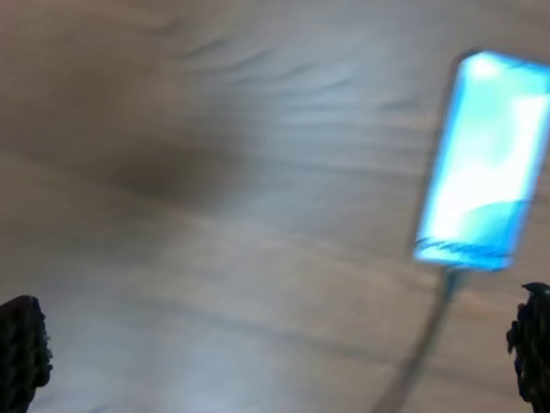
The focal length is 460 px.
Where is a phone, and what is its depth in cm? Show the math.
Location: (509, 88)
Endpoints: (463, 266), (514, 57)
Apparent span = √((514 - 463)² + (266 - 57)²) = 215 px
Physical span ≈ 16.0 cm
Depth = focal length · physical span / apparent span = 460 · 16.0 / 215 = 34.2 cm
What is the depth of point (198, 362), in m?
0.341
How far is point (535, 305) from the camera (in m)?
0.092
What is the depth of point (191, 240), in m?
0.328
